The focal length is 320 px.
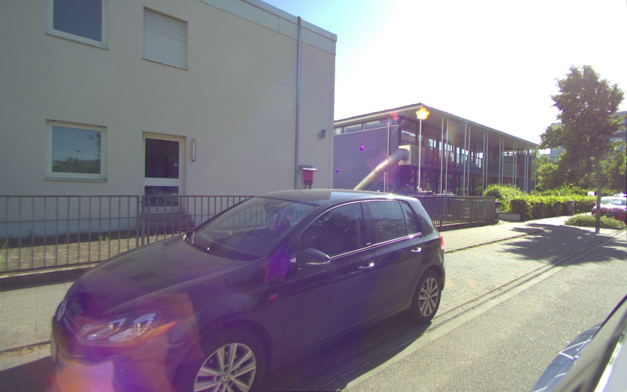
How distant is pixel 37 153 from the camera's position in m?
8.27

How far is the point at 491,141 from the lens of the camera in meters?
35.9

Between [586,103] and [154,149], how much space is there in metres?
20.4

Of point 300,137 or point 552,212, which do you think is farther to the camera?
point 552,212

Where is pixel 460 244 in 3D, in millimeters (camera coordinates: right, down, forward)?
(4076, 1358, 8761)

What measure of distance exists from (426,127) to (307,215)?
25852 mm

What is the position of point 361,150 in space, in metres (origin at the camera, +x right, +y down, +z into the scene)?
(4.22, -3.22, 25.99)

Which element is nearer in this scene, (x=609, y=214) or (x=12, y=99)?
(x=12, y=99)

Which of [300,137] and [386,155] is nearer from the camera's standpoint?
[300,137]

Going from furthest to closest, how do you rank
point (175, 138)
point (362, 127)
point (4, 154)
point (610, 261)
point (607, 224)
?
1. point (362, 127)
2. point (607, 224)
3. point (175, 138)
4. point (4, 154)
5. point (610, 261)

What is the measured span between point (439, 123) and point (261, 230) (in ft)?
86.3

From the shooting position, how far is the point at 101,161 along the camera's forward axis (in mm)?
9254

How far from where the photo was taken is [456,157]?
26.9m

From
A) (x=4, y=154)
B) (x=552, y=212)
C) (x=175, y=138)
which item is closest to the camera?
(x=4, y=154)

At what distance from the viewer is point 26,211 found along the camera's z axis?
811cm

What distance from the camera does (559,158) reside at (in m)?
17.4

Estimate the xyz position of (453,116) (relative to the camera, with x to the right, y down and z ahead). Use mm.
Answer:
(10745, -5453, 24208)

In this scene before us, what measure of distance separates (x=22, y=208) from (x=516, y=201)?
2104cm

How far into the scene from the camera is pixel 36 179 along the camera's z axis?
8.29m

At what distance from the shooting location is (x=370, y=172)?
23332mm

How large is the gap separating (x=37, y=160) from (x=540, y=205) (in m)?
23.5

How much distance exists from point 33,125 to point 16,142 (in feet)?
1.80

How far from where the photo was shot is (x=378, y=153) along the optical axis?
24722mm
